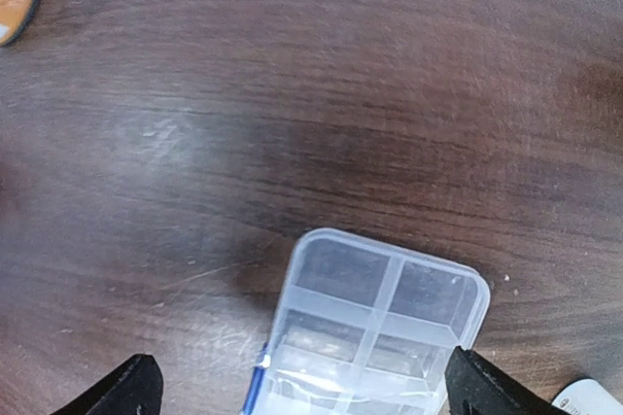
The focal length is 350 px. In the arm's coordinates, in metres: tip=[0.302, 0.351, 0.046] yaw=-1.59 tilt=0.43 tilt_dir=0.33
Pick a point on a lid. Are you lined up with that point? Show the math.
Lid: at (374, 314)
Where the gripper would land: (317, 335)
Gap right in the picture ≈ 0.021 m
Gap up in the picture ≈ 0.008 m
Picture right, in the arm's axes = (cos(yaw), sin(yaw)) = (cos(-1.59), sin(-1.59)) = (-0.019, -1.000)
Picture up, in the arm's axes = (-sin(yaw), cos(yaw)) = (1.000, -0.019)
Move = gap right × picture right + gap up × picture up = 0.021 × (-0.019, -1.000) + 0.008 × (1.000, -0.019) = (0.008, -0.021) m
Target = tip + move = (0.302, 0.351) + (0.008, -0.021) = (0.310, 0.330) m
Length of the move = √(0.008² + (-0.021)²) = 0.022 m
Lined up (within 0.02 m)? 0.022 ≥ 0.02, so no
